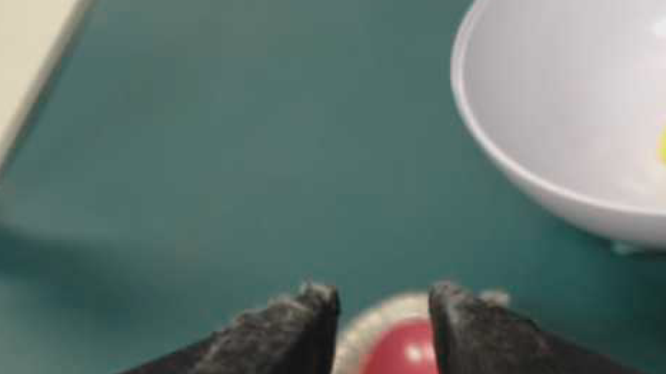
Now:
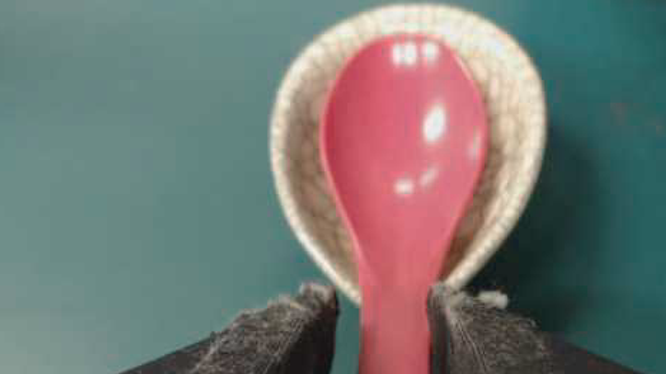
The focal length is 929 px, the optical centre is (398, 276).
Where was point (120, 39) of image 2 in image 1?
[228, 296]
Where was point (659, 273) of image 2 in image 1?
out of view
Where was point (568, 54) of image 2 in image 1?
[562, 309]
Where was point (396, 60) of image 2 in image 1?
[409, 342]
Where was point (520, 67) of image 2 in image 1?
hidden
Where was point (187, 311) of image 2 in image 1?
out of view
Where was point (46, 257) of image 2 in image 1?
out of view
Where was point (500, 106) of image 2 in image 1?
out of view
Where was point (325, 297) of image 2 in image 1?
on the gripper
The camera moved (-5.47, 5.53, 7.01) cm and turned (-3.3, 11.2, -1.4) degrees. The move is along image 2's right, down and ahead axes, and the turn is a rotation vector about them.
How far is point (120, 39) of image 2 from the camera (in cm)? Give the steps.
Same point in image 1: (228, 296)
Lens distortion: small
Corrected for the turn = (228, 296) rotated by (3.3, -11.2, 1.4) degrees = (31, 235)
Parallax in y = 235 - 39 = 196 px
Pixels from centre = 235 - 276 = -41 px
Depth = (focal length · move down - pixels from centre · move ahead) / parallax = (929 · 5.53 - (-41) · 7.01) / 196 = (5137.37 - (-287.41)) / 196 = 5424.78 / 196 = 27.7 cm
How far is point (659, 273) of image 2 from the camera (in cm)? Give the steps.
Same point in image 1: out of view, so can't triangulate
Depth by eye ≈ 21.5 cm
